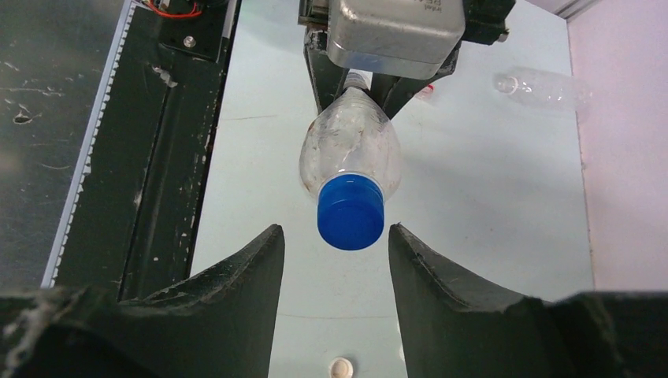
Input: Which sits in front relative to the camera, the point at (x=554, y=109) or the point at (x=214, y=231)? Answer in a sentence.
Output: Comparing the point at (x=554, y=109) and the point at (x=214, y=231), the smaller distance from the camera belongs to the point at (x=214, y=231).
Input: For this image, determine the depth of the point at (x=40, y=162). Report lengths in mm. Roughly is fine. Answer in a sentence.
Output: The estimated depth of the point at (x=40, y=162) from the camera is 355 mm.
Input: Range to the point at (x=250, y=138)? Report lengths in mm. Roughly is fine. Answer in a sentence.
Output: As far as I can tell, the point at (x=250, y=138) is 447 mm from the camera.
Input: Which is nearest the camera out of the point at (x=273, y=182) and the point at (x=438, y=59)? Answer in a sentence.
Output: The point at (x=273, y=182) and the point at (x=438, y=59) differ in depth, and the closer of them is the point at (x=438, y=59).
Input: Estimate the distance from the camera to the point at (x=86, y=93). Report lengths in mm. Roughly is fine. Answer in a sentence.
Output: The distance between the lens and the point at (x=86, y=93) is 384 mm.
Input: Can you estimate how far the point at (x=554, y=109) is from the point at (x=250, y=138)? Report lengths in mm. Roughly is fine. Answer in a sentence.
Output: Between the point at (x=250, y=138) and the point at (x=554, y=109), the distance is 621 mm.
